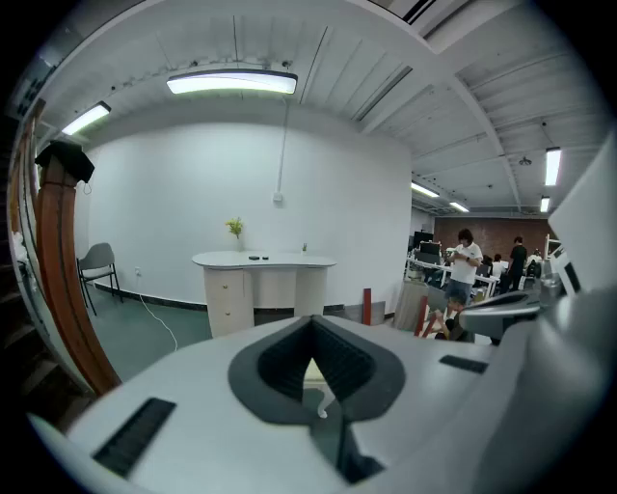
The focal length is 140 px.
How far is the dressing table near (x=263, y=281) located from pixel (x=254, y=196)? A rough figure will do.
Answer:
About 88 cm apart.
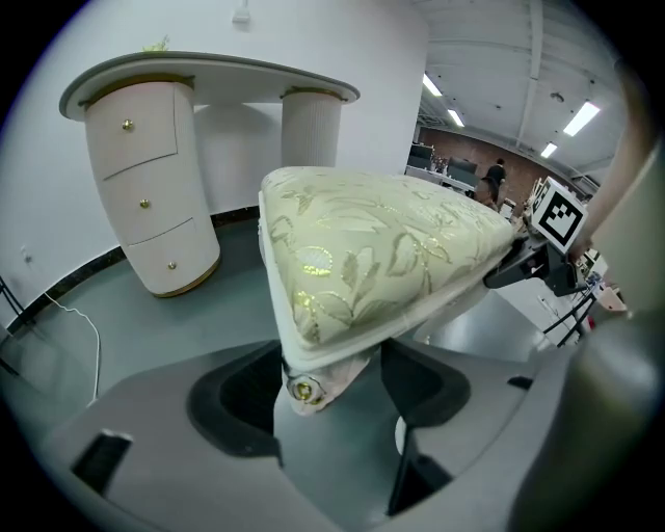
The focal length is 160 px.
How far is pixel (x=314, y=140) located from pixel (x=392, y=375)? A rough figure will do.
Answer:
About 79 cm apart.
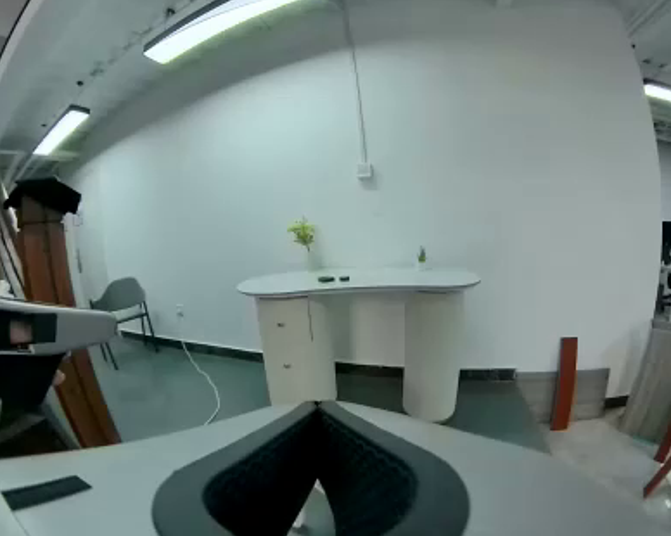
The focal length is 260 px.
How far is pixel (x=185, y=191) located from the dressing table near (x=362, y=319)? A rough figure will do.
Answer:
About 166 cm apart.
